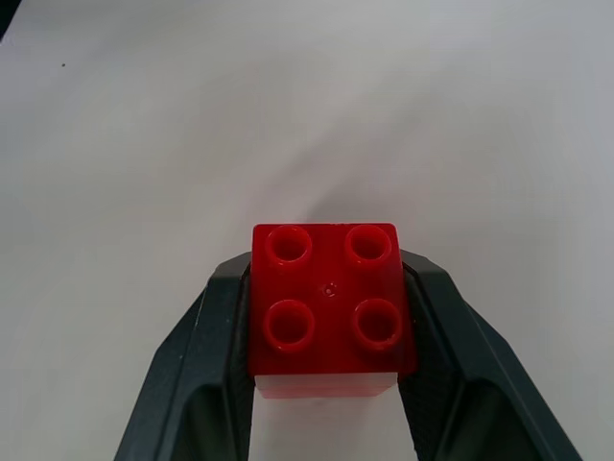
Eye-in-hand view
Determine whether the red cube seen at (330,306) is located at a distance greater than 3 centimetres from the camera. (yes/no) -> Yes.
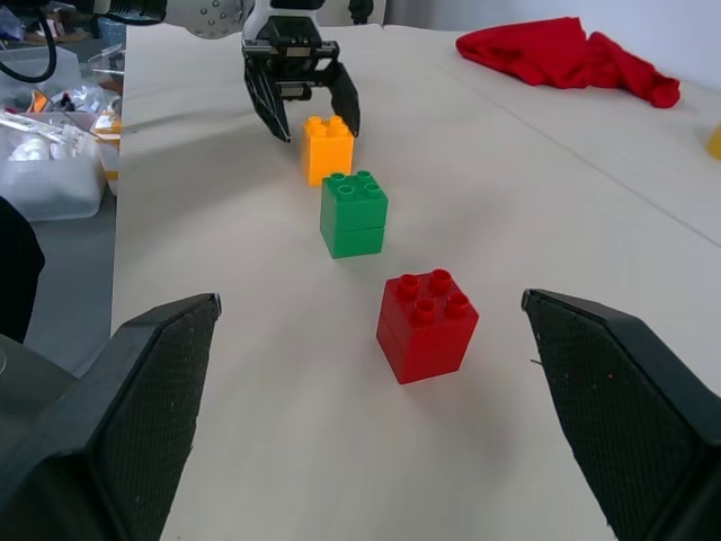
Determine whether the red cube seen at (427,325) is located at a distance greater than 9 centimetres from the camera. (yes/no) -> Yes.
